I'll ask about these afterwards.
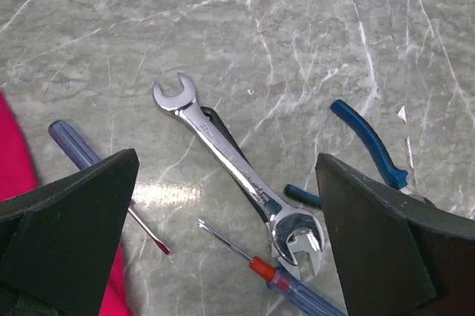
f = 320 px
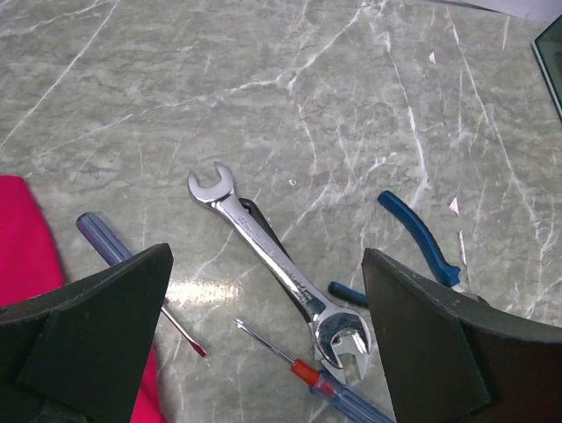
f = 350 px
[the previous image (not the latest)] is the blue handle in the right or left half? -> right
